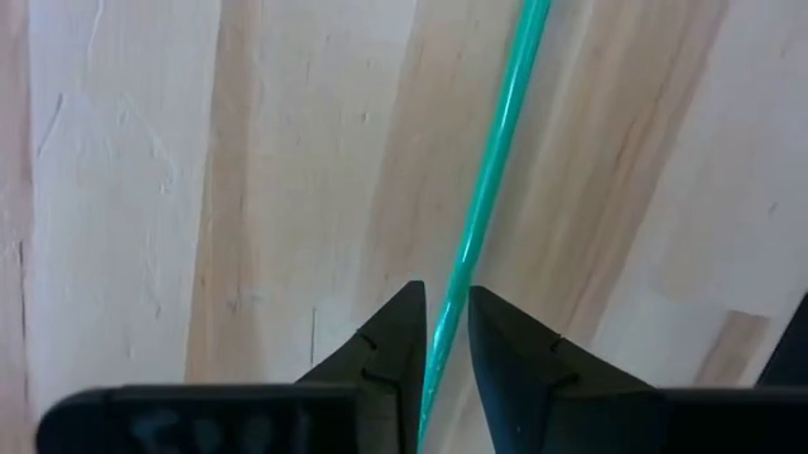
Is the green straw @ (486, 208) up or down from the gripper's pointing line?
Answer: up
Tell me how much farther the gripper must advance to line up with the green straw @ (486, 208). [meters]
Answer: 0.014 meters
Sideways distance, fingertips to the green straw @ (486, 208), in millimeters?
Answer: 12 millimeters right
